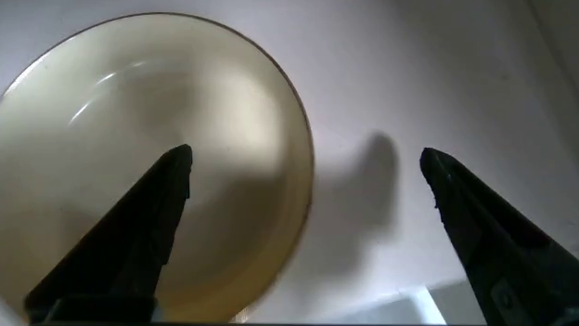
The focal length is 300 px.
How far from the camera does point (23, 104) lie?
160mm

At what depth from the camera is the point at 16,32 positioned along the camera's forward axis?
0.184 m

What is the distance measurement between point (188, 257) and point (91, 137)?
8.6 centimetres

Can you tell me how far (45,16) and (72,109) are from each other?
7.4 cm

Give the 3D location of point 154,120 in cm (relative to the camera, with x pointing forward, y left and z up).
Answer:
(17.0, 7.6, 2.4)

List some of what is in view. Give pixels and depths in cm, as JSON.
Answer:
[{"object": "small cream shallow dish", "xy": [148, 154], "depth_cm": 17.2}]

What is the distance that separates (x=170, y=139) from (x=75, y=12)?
10.7 centimetres

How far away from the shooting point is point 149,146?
172 millimetres

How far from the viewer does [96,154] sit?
16.7cm

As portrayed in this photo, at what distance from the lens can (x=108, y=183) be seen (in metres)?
0.169

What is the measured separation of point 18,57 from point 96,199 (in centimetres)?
10.4

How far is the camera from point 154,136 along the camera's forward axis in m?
0.171

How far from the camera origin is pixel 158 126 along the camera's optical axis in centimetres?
17.1

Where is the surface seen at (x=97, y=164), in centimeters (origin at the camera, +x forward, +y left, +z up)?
(16.7, 10.6, -0.1)

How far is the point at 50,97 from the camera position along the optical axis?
0.531 ft
